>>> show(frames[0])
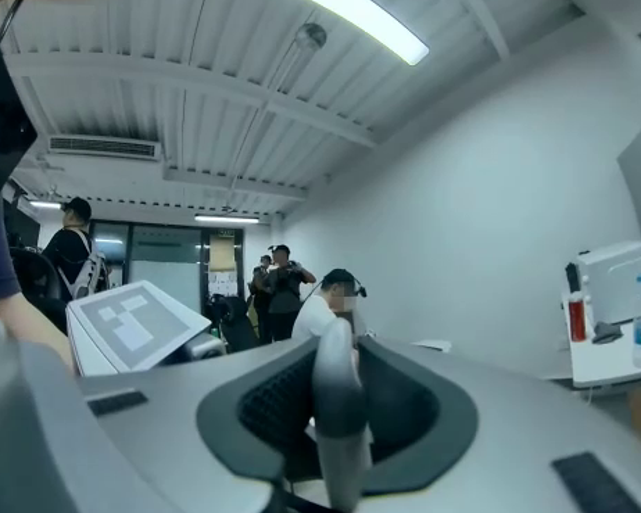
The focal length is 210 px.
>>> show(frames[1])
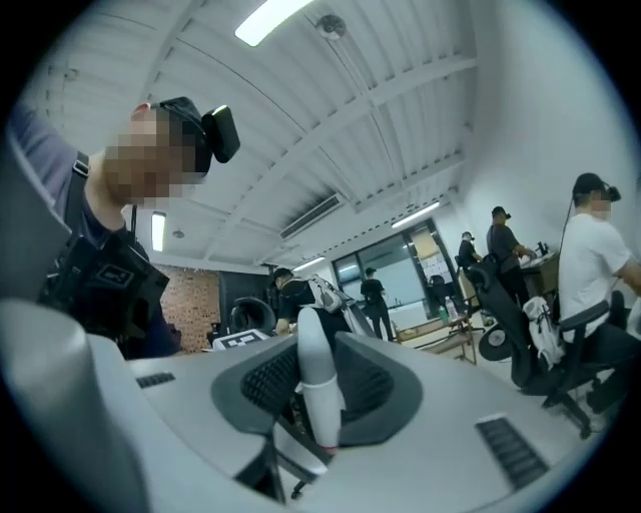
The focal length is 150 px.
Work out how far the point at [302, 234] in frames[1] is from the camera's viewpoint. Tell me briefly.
That's 3.23 metres.
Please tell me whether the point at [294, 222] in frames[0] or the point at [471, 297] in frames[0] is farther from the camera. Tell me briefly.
I'd go with the point at [294, 222] in frames[0].
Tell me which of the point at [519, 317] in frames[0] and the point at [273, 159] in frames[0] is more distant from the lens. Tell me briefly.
It's the point at [273, 159] in frames[0].
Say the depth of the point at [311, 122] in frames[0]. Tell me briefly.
It's roughly 1.89 metres from the lens.
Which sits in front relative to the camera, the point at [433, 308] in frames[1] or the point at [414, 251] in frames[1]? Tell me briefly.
Should be the point at [433, 308] in frames[1].
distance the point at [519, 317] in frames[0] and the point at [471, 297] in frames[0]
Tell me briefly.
The distance is about 0.42 metres.
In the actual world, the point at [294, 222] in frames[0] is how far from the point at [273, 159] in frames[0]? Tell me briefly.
That's roughly 1.64 metres.
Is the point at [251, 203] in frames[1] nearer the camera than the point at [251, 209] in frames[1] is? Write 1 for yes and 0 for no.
1
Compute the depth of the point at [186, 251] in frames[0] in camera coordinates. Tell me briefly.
Roughly 3.86 metres.
